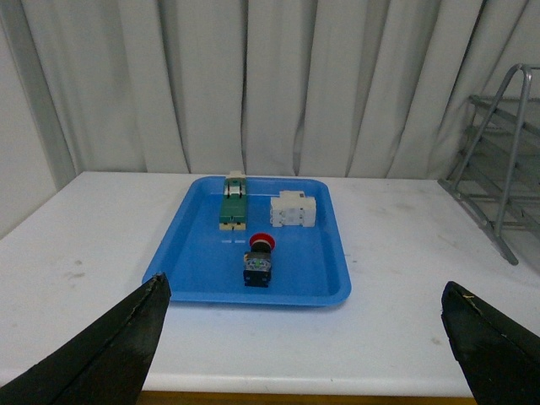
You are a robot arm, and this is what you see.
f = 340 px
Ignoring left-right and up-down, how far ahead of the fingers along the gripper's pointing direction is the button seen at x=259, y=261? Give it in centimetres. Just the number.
28.5
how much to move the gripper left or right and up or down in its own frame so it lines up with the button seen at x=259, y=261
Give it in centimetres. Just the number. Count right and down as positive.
[-2.2, 22.4]
